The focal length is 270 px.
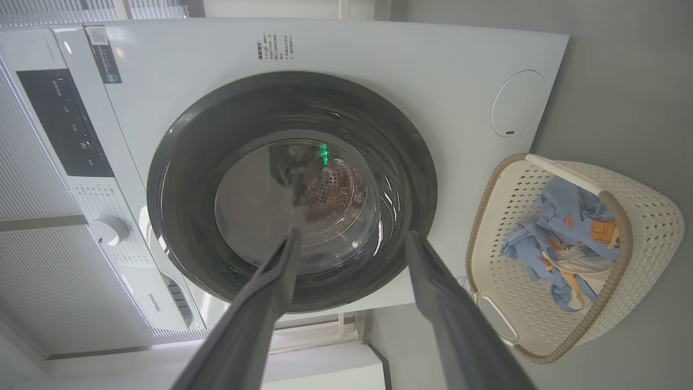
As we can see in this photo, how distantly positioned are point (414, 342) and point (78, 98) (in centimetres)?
122.6

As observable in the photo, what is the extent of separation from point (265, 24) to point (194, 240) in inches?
13.20

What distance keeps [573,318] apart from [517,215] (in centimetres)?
17.4

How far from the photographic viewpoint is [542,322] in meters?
0.407

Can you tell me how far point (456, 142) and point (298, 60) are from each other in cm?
27.4

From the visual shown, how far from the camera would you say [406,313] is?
1.136 metres

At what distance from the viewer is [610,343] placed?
1.163 feet

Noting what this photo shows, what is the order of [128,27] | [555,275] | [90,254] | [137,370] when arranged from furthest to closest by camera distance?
1. [137,370]
2. [90,254]
3. [555,275]
4. [128,27]

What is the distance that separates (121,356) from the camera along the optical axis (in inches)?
62.61

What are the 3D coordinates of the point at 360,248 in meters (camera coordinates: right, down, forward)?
(0.035, 0.104, 0.515)

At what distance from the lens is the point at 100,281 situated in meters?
1.296

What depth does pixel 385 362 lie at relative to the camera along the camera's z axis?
1436 millimetres

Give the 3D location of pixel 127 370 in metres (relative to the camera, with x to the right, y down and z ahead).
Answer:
(-1.292, 1.056, 1.531)

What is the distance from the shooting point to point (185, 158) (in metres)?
0.351

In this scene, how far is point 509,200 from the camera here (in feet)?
1.428

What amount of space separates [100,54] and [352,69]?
30.4 cm

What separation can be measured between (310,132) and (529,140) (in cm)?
37.8

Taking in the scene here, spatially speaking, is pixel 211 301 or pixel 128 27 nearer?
pixel 128 27

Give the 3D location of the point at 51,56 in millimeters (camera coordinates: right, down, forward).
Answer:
(-349, -167, 296)

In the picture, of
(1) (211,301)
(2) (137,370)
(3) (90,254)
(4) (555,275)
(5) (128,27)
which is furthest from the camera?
(2) (137,370)

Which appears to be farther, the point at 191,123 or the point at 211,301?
the point at 211,301

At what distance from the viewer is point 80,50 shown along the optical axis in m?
0.297

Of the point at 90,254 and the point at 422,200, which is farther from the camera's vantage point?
the point at 90,254
